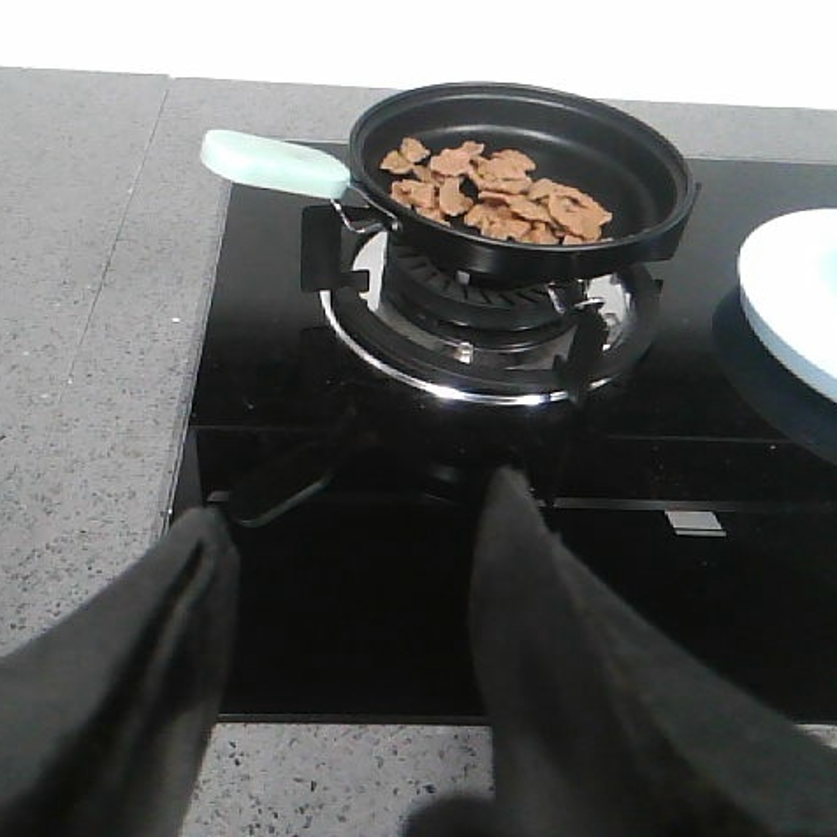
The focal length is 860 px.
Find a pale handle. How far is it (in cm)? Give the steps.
Location: (276, 164)
Edges: (202, 150), (348, 181)
Size in pixels = √((348 - 202)² + (181 - 150)²) = 149 px
Real size ≈ 6.1 cm
Distance = focal length · real size / size in pixels = 860 · 6.1 / 149 = 35.2 cm
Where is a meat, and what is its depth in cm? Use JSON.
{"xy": [493, 190], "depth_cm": 42.2}
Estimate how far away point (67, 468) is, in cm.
37.4
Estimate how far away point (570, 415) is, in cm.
41.4
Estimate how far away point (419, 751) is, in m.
0.293
